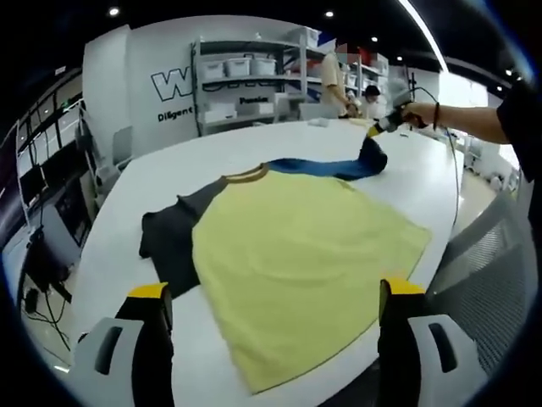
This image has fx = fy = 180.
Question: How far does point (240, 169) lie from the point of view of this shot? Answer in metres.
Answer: 0.509 meters.

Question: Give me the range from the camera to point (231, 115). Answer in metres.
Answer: 2.172 meters.

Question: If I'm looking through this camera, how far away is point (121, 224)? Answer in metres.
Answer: 0.309 meters.

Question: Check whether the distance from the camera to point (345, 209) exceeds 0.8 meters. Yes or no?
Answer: No.

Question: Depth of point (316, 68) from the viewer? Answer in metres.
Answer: 2.354 meters.

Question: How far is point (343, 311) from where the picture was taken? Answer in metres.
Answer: 0.166 meters.

